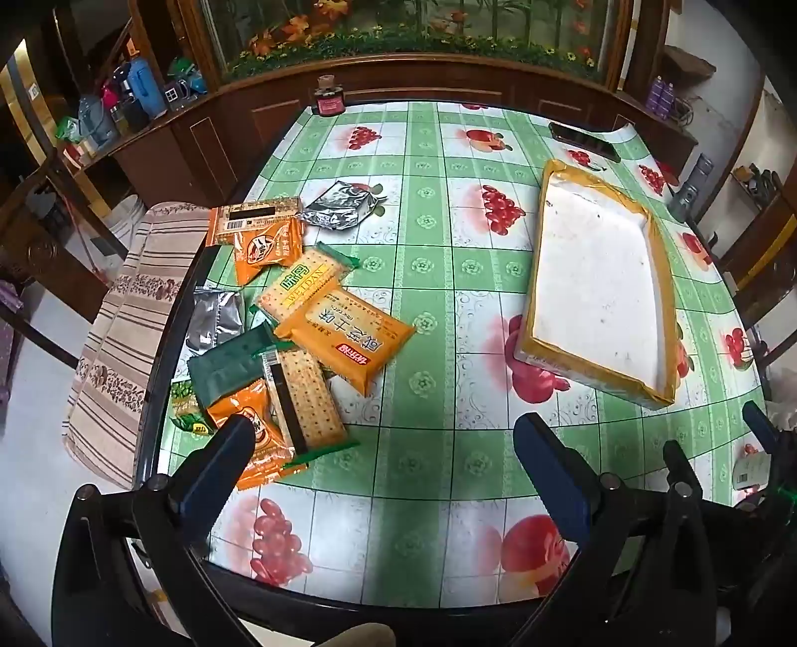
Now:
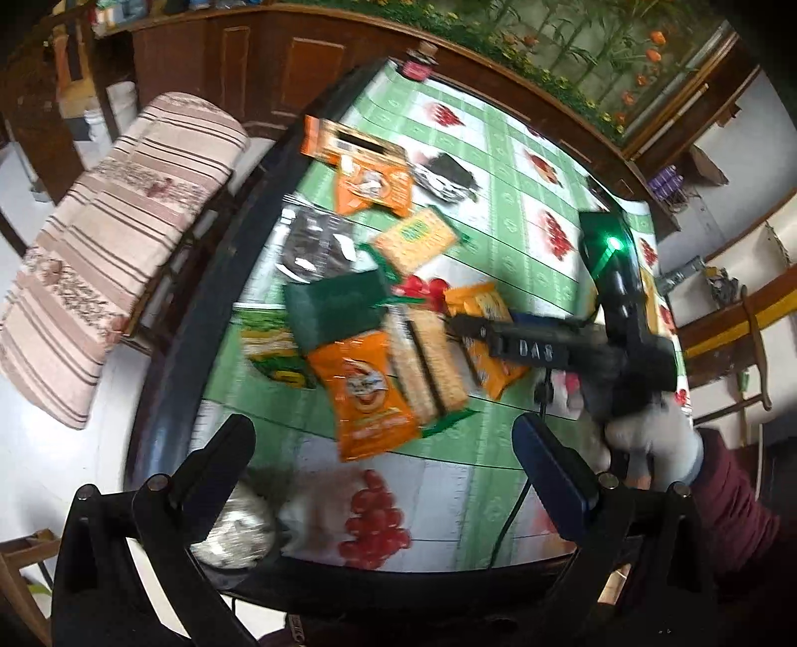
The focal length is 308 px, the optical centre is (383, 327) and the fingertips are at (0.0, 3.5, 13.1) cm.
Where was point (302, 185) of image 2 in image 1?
[211, 273]
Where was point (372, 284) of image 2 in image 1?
[252, 340]
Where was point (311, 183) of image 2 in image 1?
[218, 268]
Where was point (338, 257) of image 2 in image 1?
[228, 325]
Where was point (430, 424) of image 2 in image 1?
[293, 459]
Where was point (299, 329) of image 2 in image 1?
[198, 392]
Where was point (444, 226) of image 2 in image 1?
[326, 260]
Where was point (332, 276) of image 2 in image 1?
[221, 343]
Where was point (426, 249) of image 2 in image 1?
[303, 291]
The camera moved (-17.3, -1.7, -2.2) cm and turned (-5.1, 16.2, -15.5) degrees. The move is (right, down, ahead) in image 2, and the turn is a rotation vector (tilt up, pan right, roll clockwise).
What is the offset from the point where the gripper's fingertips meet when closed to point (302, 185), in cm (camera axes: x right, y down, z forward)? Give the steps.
In image 1: (211, 273)
Lens distortion: too large to triangulate
Estimated depth ~ 26.1 cm
Right of the camera ~ -7.6 cm
Down from the camera ~ -13.3 cm
Offset = (right, down, depth) - fingertips = (-7.6, -13.3, 26.1) - (0.0, 3.5, 13.1) = (-7.6, -16.8, 13.0) cm
Between the fingers? no
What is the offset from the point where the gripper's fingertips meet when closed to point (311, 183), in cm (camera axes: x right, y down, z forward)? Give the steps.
In image 1: (218, 268)
Lens distortion: too large to triangulate
Estimated depth ~ 26.7 cm
Right of the camera ~ -6.9 cm
Down from the camera ~ -13.7 cm
Offset = (right, down, depth) - fingertips = (-6.9, -13.7, 26.7) - (0.0, 3.5, 13.1) = (-6.9, -17.2, 13.6) cm
Between the fingers? no
